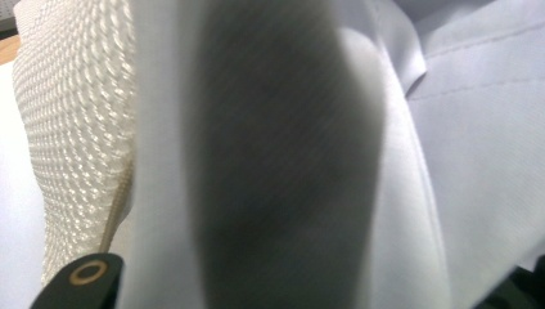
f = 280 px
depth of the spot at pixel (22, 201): 163 mm
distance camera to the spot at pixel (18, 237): 150 mm
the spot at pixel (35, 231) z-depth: 152 mm
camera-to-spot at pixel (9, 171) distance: 175 mm
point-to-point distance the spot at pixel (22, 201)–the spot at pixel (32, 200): 6 mm
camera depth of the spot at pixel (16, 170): 175 mm
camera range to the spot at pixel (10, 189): 167 mm
